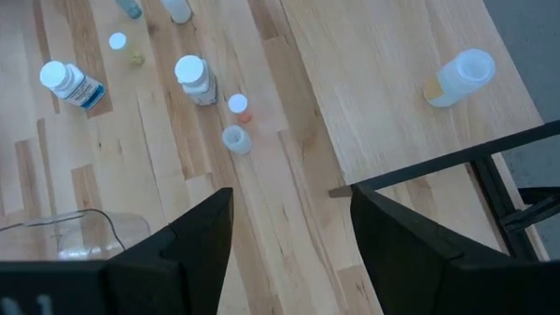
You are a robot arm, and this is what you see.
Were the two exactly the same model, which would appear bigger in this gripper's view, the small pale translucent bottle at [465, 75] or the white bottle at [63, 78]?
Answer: The small pale translucent bottle
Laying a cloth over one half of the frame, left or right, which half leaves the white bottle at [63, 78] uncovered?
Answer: Right
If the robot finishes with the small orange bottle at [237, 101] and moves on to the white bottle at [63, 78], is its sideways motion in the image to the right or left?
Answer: Left
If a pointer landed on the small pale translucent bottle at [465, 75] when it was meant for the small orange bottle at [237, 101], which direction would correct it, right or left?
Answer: Left
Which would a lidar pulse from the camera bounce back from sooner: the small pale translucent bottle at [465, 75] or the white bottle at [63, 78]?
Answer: The small pale translucent bottle
